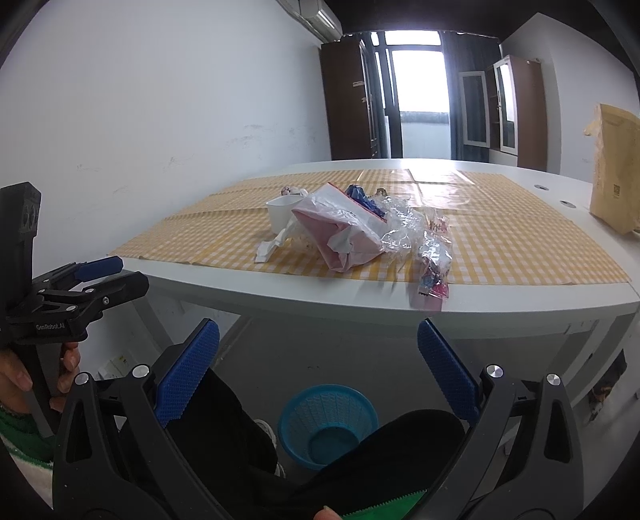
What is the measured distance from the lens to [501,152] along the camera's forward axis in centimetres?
204.6

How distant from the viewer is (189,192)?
0.88 m

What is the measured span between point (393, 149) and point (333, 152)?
1.26 meters

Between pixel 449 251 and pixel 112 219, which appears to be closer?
pixel 449 251

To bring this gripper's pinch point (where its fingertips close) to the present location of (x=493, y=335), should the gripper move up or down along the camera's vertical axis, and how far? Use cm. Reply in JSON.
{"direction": "down", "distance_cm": 5.3}

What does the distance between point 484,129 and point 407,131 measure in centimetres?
119.3

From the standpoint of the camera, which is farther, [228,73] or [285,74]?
[285,74]

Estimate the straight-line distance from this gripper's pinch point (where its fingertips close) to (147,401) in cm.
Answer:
9.5

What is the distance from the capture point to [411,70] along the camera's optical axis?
2.67 metres

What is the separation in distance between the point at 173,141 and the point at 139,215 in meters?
0.33

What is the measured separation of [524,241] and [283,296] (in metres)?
0.40

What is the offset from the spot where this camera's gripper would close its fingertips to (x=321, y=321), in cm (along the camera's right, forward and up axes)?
(0.2, 14.0, -4.0)

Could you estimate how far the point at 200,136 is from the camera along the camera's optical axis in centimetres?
88.3

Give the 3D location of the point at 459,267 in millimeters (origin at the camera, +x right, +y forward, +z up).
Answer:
(183, 280, -17)

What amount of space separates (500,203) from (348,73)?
233.8 centimetres

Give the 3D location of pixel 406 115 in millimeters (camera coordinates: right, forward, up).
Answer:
(1324, 3078, 2073)

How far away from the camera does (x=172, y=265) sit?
0.39 meters

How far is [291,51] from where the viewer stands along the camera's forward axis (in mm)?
1491

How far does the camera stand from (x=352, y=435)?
697mm

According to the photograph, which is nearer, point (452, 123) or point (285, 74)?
point (285, 74)

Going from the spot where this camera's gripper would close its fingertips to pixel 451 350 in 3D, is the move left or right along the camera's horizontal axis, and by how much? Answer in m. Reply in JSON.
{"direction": "right", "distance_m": 0.057}

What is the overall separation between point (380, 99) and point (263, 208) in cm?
319.3

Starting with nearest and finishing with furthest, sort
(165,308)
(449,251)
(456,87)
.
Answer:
1. (449,251)
2. (165,308)
3. (456,87)

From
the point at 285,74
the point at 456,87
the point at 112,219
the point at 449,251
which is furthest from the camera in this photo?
the point at 456,87

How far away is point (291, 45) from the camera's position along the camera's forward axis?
1473mm

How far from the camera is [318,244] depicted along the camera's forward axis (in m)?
0.31

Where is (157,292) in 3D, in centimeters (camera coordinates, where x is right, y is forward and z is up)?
(-30.0, 38.3, -7.2)
